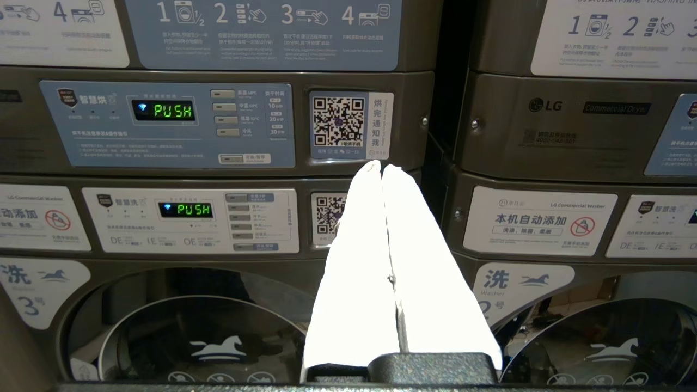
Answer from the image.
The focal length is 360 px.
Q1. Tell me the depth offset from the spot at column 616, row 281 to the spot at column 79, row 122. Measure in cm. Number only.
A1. -15

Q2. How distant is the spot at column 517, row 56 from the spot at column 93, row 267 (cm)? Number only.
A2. 65

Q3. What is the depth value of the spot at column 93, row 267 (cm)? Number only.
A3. 54

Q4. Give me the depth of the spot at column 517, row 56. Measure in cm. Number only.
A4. 41

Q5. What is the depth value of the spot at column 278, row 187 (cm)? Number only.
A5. 47

